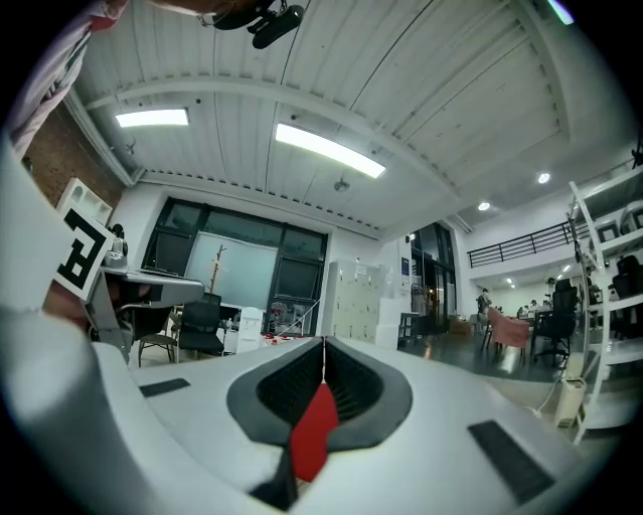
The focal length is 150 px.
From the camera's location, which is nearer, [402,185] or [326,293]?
[402,185]

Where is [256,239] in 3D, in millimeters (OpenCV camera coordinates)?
(-1331, -359, 2935)

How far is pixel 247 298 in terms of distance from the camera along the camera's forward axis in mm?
2621

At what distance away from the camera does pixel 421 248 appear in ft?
14.25

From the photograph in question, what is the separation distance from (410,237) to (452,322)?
136.73 inches

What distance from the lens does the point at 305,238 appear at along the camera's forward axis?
3.35 meters

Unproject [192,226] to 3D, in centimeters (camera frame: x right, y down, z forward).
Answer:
(-254.2, -60.9, 244.5)

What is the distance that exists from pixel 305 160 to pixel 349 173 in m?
0.68

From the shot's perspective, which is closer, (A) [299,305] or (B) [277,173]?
(B) [277,173]

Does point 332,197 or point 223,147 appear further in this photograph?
point 332,197

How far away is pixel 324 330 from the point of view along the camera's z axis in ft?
8.19

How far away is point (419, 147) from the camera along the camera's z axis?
143.0cm

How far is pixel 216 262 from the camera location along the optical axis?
6.913ft

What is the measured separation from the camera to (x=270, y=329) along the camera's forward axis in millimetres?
2670

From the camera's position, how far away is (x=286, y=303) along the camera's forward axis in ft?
9.45

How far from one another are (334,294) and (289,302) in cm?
100.6

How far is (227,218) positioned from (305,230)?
5.547 feet

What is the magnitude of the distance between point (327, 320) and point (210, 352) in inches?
78.93

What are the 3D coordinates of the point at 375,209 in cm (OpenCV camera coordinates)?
(107.8, -95.5, 283.5)

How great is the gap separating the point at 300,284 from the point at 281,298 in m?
0.49

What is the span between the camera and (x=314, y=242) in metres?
3.41
